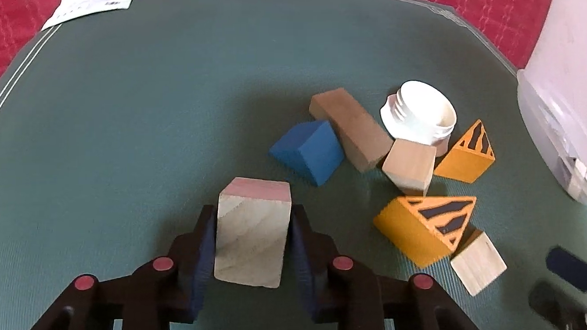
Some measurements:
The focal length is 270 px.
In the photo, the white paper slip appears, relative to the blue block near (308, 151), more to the left.
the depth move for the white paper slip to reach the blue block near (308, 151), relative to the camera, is closer
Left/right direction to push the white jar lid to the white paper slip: left.
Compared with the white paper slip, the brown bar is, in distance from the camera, closer.
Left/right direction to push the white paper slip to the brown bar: right.
